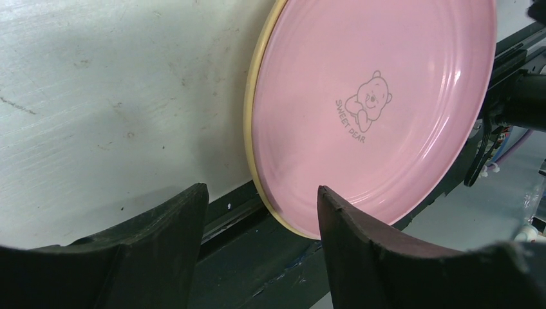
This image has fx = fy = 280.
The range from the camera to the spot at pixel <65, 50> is 11 cm.
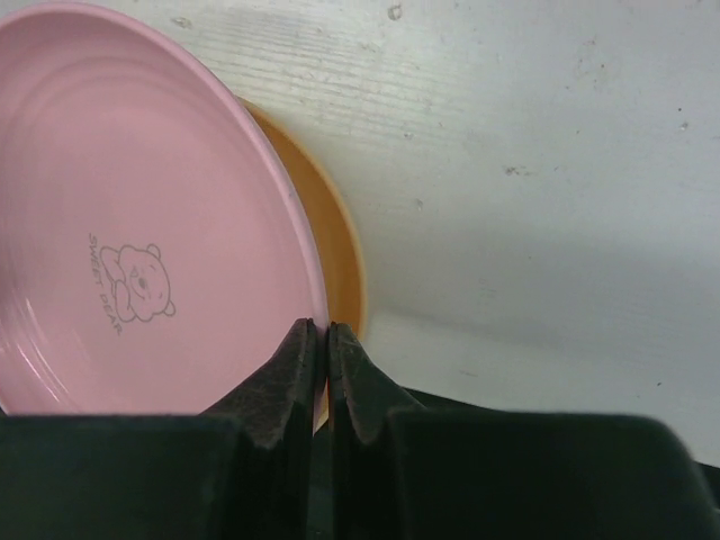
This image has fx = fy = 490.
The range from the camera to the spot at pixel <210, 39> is 23 cm.
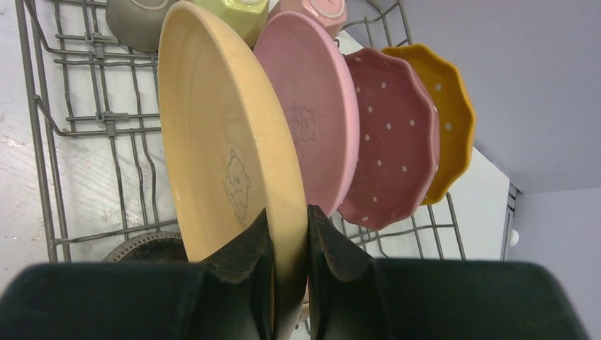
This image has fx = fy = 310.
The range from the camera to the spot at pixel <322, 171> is 26 cm.
